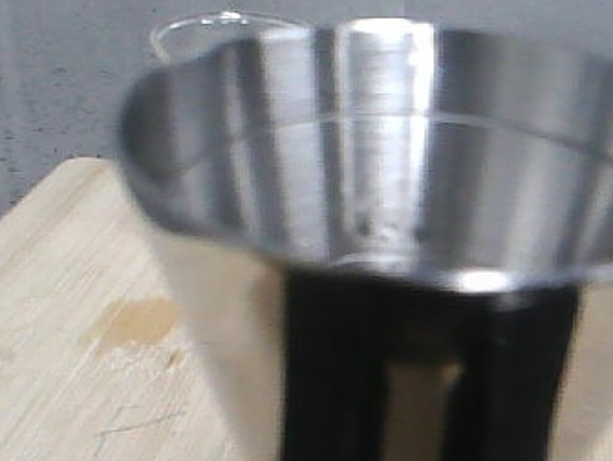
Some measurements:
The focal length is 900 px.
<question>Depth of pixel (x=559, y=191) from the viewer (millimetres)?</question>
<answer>92 mm</answer>
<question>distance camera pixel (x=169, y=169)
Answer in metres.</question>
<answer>0.078 m</answer>
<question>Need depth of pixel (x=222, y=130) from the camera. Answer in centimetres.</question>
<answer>8.4 cm</answer>
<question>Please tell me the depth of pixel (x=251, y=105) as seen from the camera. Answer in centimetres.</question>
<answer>8.6 cm</answer>
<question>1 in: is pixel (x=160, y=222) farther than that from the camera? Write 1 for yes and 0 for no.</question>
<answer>1</answer>
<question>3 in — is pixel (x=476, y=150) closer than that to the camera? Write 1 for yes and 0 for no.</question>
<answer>0</answer>
